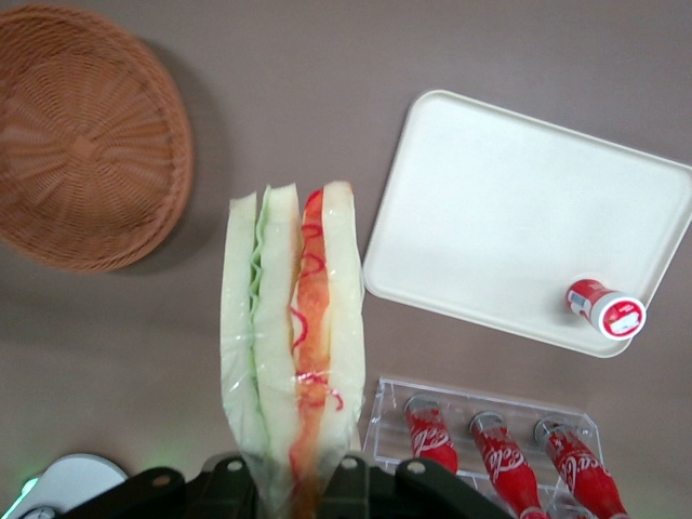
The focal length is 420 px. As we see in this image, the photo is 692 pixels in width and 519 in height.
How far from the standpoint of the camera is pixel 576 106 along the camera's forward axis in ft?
1.65

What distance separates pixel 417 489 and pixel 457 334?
49.6 centimetres

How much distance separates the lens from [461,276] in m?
0.55

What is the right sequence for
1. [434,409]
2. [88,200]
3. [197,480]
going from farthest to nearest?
[434,409], [88,200], [197,480]

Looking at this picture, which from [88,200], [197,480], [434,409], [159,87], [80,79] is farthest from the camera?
[434,409]

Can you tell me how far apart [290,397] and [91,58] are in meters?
0.53

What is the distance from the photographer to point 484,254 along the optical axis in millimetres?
546

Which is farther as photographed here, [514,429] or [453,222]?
[514,429]

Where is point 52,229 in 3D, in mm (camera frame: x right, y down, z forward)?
(-377, -45, 530)

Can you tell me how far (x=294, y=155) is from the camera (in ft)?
1.72

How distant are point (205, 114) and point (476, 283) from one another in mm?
406

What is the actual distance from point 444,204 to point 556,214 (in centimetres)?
14.2

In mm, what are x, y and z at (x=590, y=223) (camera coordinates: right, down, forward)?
(309, -53, 532)

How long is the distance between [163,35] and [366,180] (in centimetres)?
29.5

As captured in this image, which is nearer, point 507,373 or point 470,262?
point 470,262

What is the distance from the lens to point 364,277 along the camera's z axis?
0.56 meters

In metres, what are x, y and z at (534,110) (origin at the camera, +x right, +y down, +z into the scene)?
(0.225, -0.187, 0.505)

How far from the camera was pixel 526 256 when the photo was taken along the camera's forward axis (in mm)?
545

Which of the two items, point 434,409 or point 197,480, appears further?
point 434,409

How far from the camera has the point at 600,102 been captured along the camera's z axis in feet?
1.64

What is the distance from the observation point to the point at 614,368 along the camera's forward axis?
1.904 ft

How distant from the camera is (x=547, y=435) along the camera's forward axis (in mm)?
585

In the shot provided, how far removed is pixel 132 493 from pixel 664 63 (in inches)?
25.27
